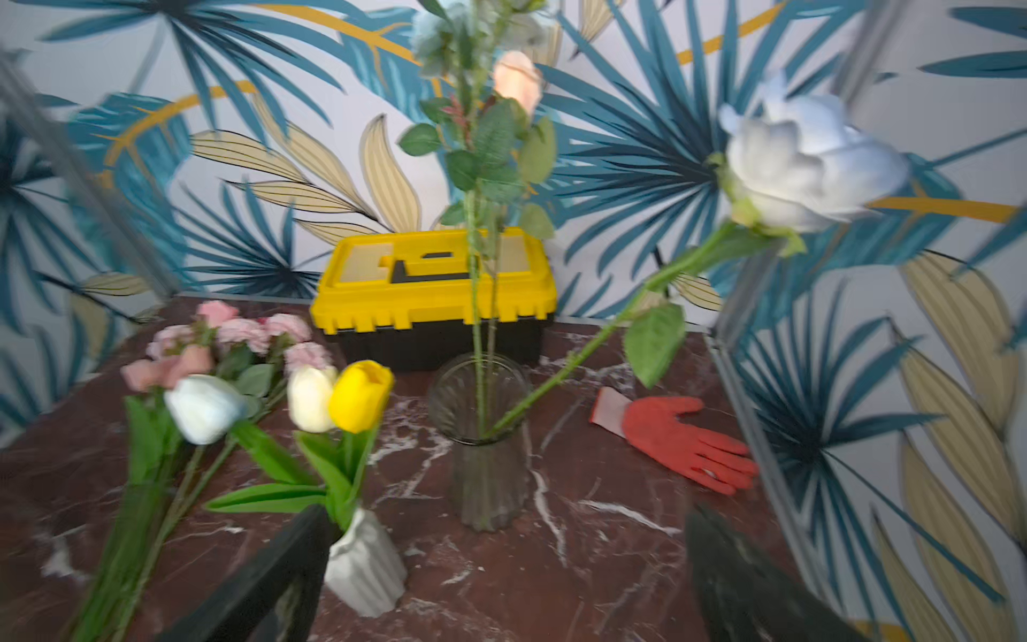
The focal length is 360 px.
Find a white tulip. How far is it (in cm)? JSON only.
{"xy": [205, 404], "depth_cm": 23.4}
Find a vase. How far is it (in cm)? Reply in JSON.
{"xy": [483, 516], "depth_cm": 43.3}
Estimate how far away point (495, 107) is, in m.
0.30
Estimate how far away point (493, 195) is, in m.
0.34
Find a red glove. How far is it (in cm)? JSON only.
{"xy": [690, 449], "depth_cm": 52.2}
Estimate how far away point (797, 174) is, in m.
0.15
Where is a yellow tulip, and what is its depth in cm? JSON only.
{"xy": [361, 391], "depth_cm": 22.6}
